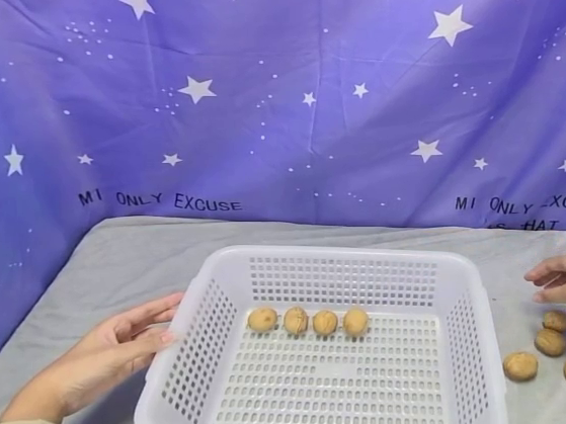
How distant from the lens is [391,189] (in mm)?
727

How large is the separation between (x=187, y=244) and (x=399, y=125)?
0.41m

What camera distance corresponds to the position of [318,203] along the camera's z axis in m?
0.78

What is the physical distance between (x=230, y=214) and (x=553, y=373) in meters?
0.54

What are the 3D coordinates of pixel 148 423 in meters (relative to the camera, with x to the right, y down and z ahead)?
(-0.119, 0.216, 0.492)

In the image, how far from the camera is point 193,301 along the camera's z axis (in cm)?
59.3

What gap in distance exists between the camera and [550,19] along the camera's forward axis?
0.51 meters

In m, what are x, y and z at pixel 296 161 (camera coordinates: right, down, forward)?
(0.020, -0.082, 0.703)

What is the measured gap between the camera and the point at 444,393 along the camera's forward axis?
21.66 inches

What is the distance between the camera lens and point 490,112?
60.9cm

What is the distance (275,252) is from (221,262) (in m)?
0.07

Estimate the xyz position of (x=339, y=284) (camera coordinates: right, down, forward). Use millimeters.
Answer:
(78, 110, 654)

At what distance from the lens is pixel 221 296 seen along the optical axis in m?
0.64

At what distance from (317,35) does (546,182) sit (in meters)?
0.42

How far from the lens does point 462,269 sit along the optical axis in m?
0.57

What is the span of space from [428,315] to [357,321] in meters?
0.10

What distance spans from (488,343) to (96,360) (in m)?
0.39

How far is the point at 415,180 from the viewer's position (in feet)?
2.33
